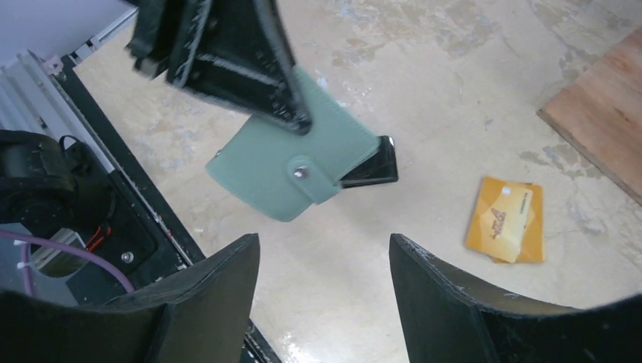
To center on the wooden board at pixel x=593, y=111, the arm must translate right.
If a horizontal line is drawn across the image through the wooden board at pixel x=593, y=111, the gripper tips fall below it.
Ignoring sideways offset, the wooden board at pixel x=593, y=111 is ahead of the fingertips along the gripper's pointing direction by 24 centimetres.
